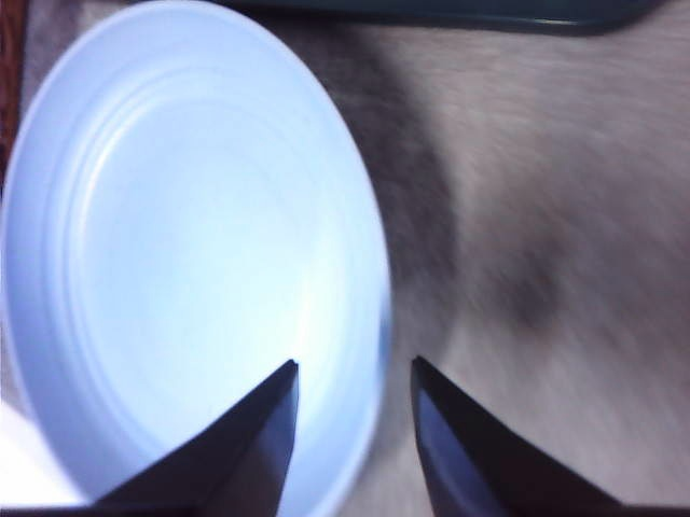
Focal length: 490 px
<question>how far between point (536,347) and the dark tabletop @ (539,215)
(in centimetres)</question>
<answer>It comes to 3.7 cm.</answer>
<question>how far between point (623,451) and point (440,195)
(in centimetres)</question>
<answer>It comes to 8.5 cm.</answer>
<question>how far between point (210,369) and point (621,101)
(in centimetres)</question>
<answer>It comes to 16.6 cm.</answer>
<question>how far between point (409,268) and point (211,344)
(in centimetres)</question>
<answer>It comes to 8.9 cm.</answer>
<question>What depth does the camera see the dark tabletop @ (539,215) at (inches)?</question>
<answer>Roughly 5.3 in from the viewpoint.</answer>
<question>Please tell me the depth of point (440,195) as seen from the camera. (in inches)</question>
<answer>Looks like 5.9 in.</answer>
